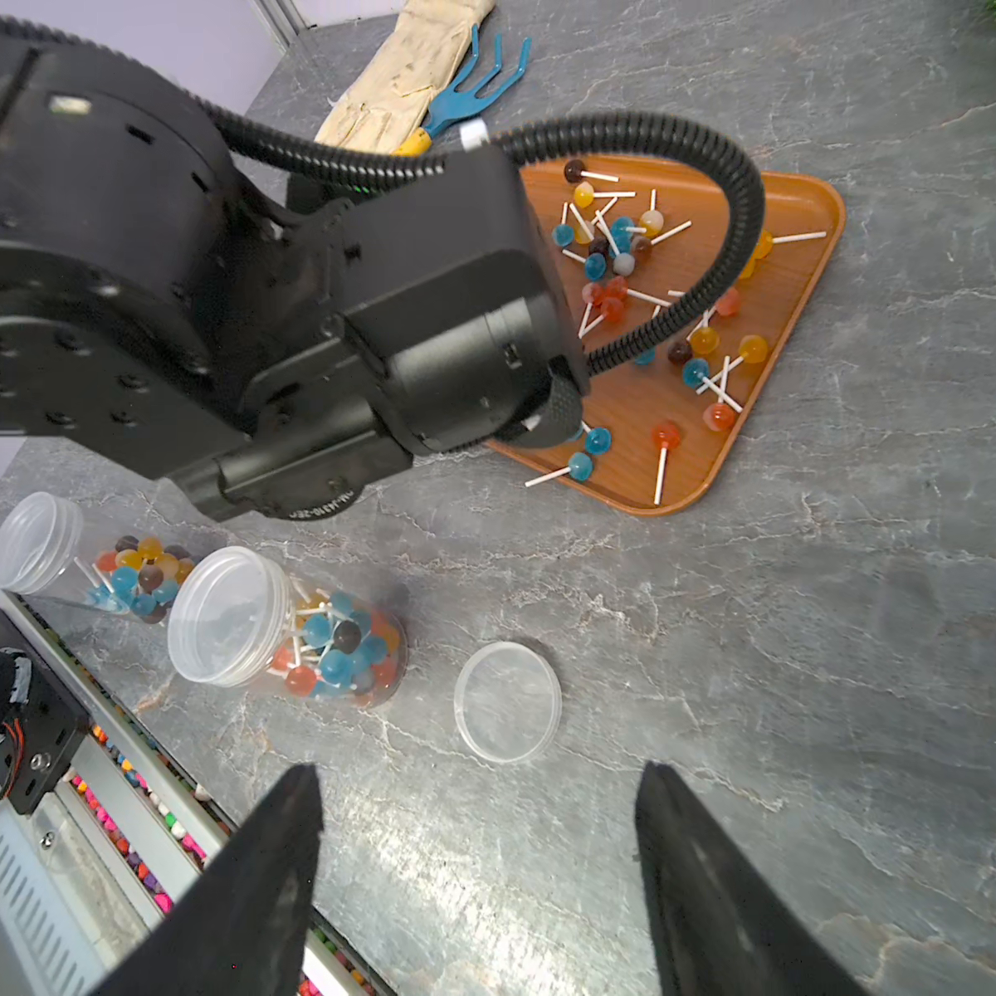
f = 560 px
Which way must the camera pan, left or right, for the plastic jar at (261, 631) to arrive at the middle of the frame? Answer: left
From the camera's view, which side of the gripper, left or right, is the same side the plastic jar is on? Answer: left
